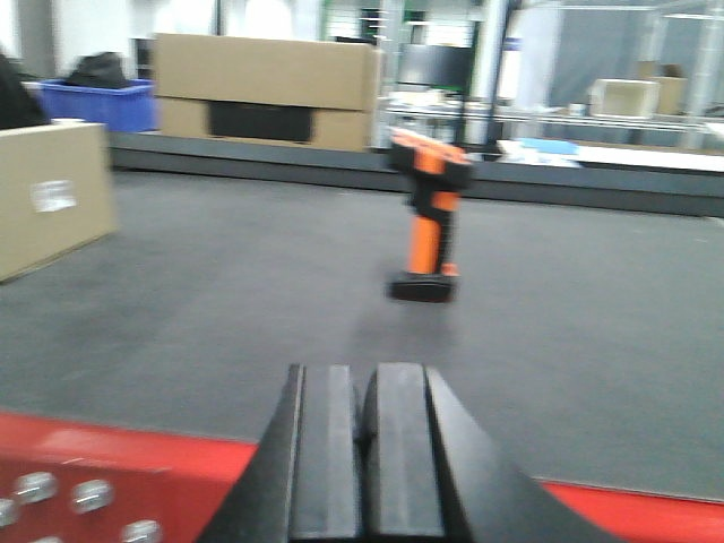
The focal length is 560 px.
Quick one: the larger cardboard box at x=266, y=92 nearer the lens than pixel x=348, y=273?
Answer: No.
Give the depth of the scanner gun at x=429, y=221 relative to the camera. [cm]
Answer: 58.9cm.
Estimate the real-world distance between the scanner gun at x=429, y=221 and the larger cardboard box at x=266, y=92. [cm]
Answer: 74.4cm.
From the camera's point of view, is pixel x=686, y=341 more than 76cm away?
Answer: No.
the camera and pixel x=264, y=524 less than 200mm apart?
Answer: Yes.
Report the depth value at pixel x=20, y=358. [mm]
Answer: 459mm.
